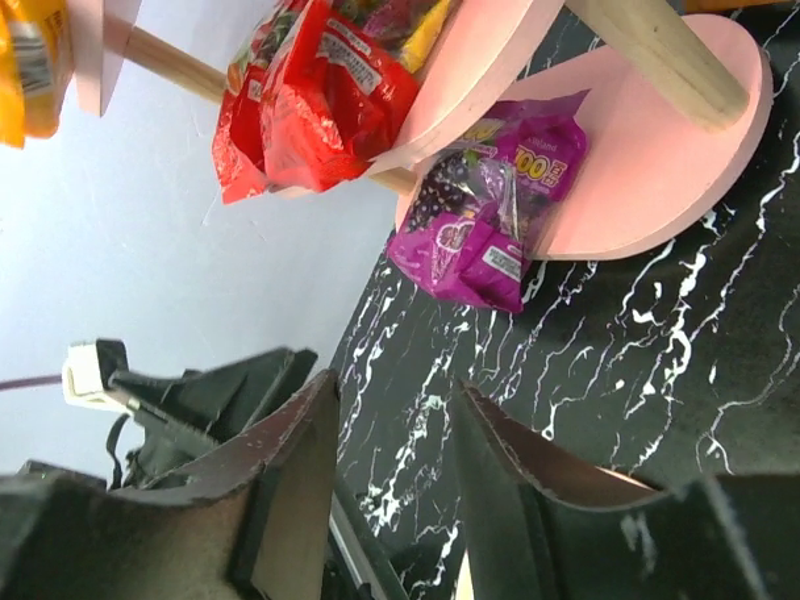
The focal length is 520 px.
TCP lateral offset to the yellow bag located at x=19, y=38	left 16.9cm
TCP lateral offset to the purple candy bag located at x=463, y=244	right 5.6cm
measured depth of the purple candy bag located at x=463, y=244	39.5cm
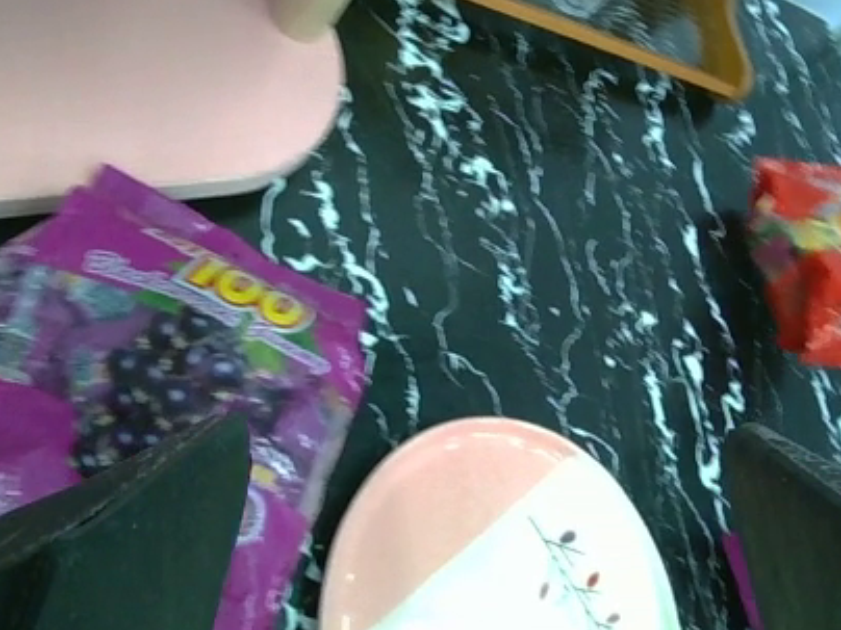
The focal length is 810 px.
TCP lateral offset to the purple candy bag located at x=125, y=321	left 13.3cm
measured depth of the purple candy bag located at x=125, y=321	28.9cm
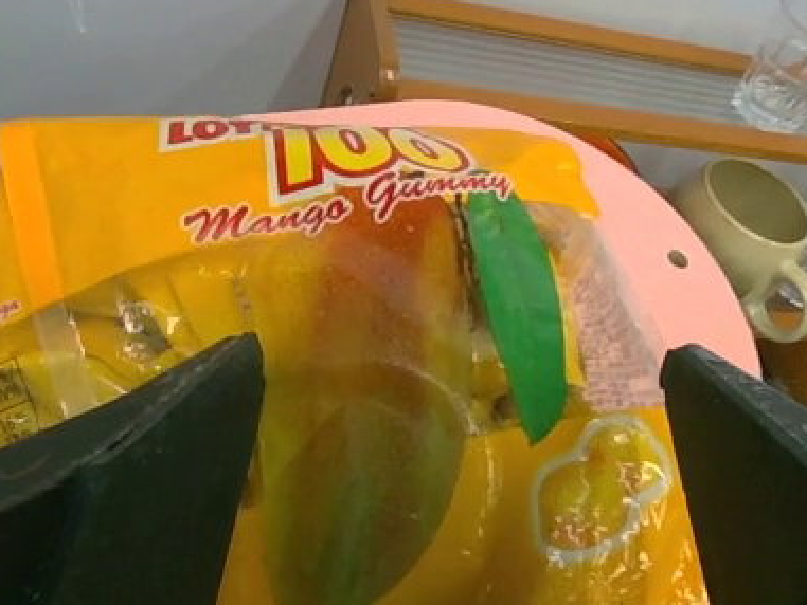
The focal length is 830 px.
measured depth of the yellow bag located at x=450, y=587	13.3cm
